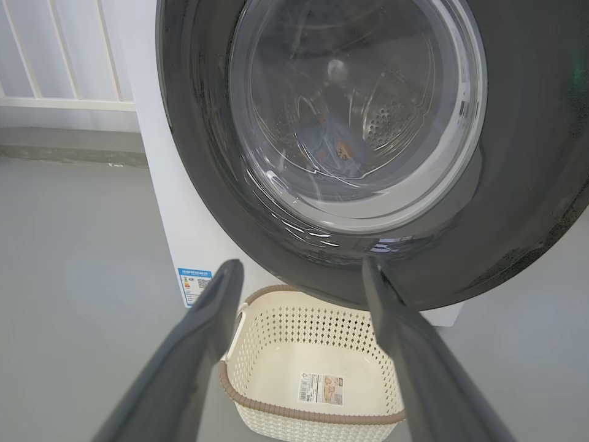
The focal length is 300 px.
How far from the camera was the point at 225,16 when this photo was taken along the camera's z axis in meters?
0.349

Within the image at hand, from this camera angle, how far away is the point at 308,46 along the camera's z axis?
390mm

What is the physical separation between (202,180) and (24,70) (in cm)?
122.8

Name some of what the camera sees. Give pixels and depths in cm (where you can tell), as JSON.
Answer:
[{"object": "door glass", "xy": [327, 144]}, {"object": "basket", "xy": [318, 363], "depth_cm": 57.5}]

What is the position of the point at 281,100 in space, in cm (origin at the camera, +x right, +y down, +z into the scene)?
(-1.8, -17.3, 43.0)

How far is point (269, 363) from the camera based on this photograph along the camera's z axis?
576mm

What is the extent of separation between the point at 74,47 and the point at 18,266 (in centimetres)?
78.4

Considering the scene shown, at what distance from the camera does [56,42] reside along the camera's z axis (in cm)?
105.2

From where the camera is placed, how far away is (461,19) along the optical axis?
33.2 cm

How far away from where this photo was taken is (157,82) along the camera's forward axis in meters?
0.391

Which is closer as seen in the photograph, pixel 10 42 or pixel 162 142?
pixel 162 142

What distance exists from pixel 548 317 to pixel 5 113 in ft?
6.806

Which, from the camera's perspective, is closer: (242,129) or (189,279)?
(242,129)

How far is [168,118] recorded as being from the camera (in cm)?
40.8

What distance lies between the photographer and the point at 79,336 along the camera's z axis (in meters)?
0.618

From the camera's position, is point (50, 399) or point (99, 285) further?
point (99, 285)

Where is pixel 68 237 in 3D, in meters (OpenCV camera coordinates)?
(-0.643, 0.046, 0.877)

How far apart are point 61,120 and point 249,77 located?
1.314 m
